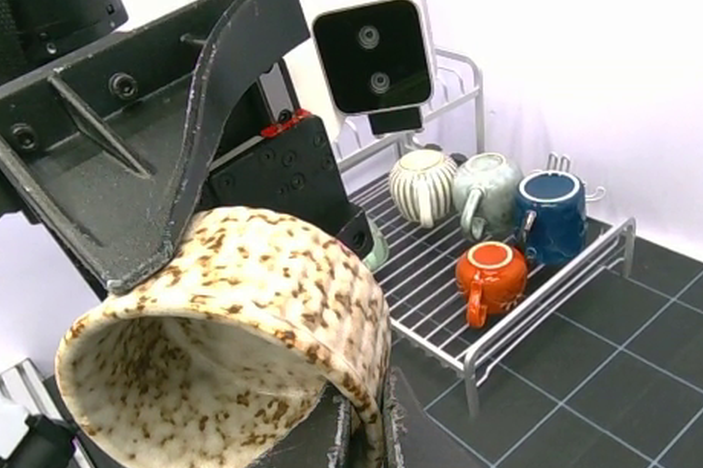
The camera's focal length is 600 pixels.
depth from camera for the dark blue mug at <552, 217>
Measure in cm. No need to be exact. 70 cm.
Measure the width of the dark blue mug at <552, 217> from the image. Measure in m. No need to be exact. 0.08 m.
